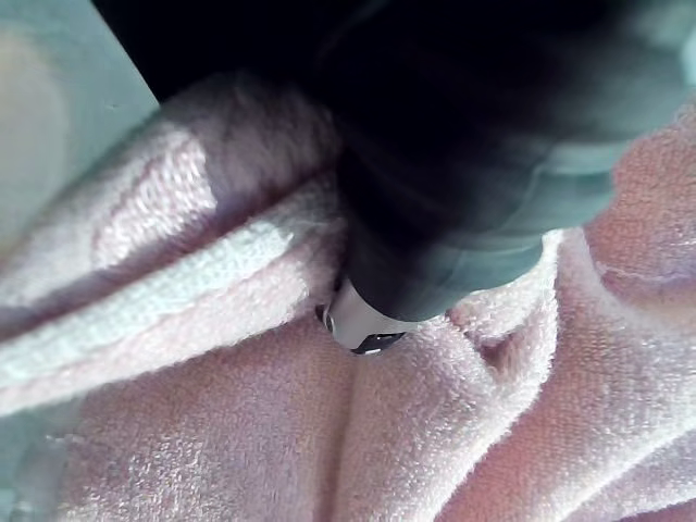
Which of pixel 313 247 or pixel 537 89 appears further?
pixel 313 247

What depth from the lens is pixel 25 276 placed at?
7.9 centimetres

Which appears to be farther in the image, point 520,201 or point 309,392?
point 309,392

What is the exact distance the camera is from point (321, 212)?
80 millimetres

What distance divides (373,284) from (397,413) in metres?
0.04

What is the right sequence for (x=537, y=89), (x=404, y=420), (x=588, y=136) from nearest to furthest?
1. (x=537, y=89)
2. (x=588, y=136)
3. (x=404, y=420)

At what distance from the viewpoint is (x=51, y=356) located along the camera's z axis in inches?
4.12

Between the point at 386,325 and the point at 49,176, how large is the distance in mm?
168

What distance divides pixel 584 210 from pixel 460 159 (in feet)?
0.11

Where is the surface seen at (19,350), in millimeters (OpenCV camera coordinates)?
(-96, 23, 92)

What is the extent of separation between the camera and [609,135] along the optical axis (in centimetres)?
6.3

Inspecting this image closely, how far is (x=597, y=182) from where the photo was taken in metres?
0.08

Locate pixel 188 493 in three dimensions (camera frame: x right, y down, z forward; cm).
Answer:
(-5.1, 6.8, 10.0)

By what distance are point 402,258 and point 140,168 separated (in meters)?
0.06

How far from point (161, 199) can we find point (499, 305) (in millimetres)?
85

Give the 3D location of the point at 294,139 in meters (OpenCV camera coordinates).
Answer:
(-0.015, -0.032, 0.080)

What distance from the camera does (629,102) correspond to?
0.05 m

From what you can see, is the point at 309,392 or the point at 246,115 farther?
the point at 309,392

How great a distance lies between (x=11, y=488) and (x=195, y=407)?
3.12 inches

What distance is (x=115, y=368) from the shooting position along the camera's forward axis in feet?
0.31

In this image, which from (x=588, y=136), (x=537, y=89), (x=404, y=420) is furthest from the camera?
(x=404, y=420)

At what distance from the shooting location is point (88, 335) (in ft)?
0.28

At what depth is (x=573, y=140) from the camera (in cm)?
6.5
